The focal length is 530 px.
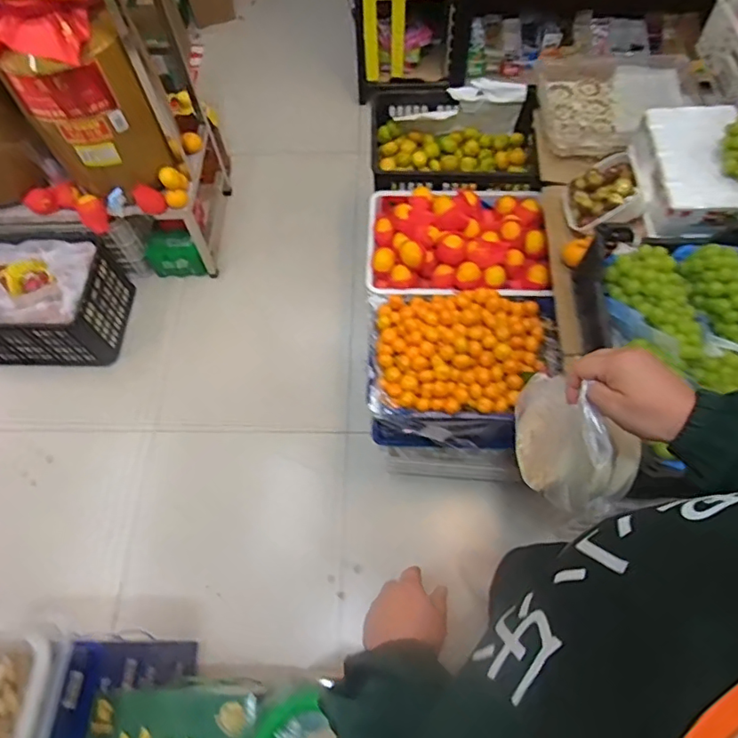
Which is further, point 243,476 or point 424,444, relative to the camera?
point 243,476

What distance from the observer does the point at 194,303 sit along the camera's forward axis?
180.2cm

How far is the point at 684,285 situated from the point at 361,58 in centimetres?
155.9

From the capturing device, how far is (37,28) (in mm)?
1179

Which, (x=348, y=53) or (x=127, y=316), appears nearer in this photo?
(x=127, y=316)

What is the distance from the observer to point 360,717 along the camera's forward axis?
0.43 metres

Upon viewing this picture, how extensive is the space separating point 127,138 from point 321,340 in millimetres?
821

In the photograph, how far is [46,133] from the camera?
137.2 centimetres

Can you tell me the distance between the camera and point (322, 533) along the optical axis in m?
1.47

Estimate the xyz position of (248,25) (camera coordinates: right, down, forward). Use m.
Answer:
(-0.555, -1.584, 2.440)

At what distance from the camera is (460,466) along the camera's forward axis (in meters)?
1.41

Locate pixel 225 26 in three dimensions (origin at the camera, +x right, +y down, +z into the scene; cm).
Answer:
(-65.8, -157.0, 242.6)

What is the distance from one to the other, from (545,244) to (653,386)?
0.92 metres

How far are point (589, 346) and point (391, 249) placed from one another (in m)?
0.53

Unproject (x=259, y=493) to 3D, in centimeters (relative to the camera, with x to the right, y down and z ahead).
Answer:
(-31.0, 35.0, 149.4)

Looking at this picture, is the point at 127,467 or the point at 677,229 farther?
the point at 127,467

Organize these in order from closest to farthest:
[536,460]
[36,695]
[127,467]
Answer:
[536,460], [36,695], [127,467]

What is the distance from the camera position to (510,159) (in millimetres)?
1624

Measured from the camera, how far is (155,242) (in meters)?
1.76

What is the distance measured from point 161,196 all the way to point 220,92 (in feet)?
4.17

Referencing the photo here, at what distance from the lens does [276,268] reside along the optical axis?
1846 mm

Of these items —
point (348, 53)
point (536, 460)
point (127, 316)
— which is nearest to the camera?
point (536, 460)

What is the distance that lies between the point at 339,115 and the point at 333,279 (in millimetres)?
933
